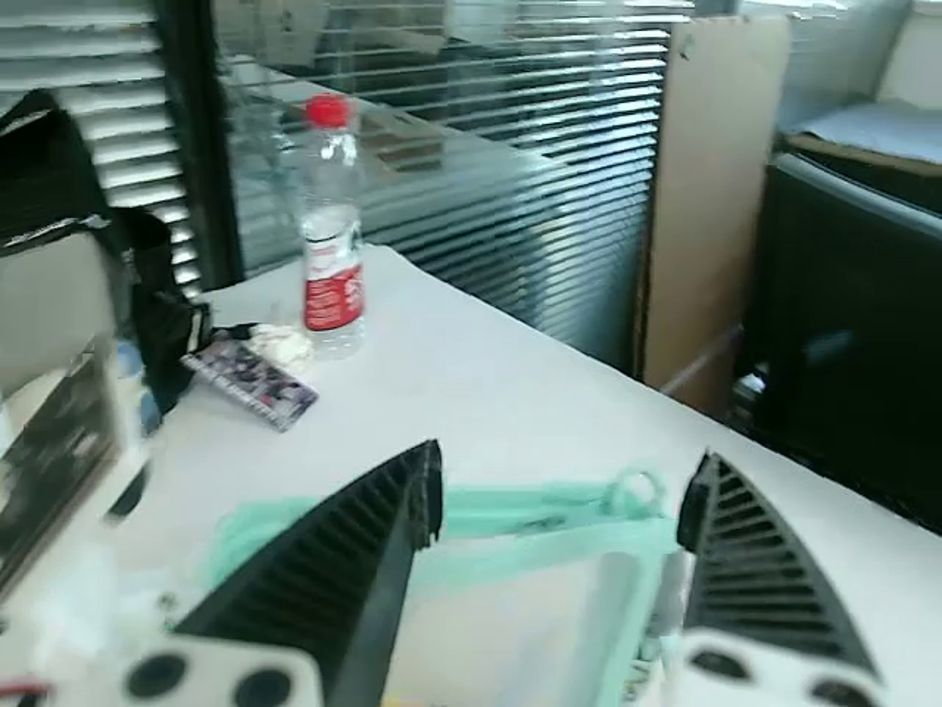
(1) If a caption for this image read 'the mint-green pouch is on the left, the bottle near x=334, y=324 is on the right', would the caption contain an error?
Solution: yes
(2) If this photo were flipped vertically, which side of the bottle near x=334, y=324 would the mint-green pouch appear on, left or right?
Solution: right
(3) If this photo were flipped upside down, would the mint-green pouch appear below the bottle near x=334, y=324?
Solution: no
